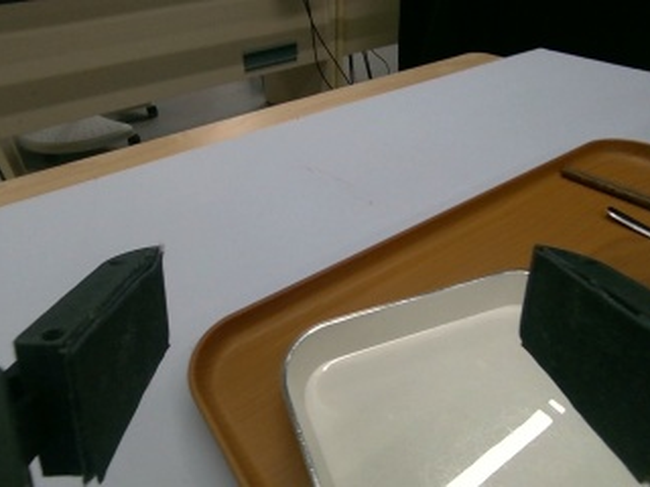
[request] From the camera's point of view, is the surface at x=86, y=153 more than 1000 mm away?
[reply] yes
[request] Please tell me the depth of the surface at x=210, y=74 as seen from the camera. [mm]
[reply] 1377 mm
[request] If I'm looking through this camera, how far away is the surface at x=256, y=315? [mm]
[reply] 220 mm
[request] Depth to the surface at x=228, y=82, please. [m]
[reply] 1.426 m
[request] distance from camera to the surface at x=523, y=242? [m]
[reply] 0.274 m
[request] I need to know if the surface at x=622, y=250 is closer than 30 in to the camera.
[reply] yes
